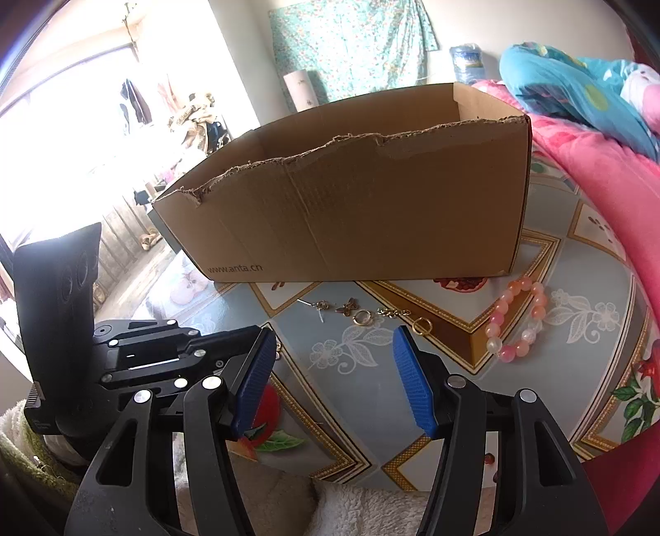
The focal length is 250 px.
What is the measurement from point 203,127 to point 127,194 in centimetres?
99.9

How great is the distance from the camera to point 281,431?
0.128m

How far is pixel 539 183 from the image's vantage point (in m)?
0.190

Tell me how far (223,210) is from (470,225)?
0.169 meters

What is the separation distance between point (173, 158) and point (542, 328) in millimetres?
2300

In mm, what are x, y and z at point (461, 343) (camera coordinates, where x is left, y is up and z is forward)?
(-75, -43, 135)

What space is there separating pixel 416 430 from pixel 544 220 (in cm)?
19.5

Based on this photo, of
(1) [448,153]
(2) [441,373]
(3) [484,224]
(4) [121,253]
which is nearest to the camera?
(2) [441,373]

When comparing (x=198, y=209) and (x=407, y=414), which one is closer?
(x=407, y=414)

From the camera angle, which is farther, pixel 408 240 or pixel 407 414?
pixel 408 240

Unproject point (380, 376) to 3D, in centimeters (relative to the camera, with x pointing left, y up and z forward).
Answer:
(-2.5, -6.1, 13.8)

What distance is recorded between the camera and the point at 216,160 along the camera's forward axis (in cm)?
26.4

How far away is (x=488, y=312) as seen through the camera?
0.466 feet

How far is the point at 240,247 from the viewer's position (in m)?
0.200

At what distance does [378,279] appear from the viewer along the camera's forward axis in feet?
0.622

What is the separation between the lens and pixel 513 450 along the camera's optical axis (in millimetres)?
46

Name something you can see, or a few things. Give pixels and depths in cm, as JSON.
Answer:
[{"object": "cardboard box", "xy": [371, 215], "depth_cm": 14.7}]

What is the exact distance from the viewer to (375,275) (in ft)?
0.613
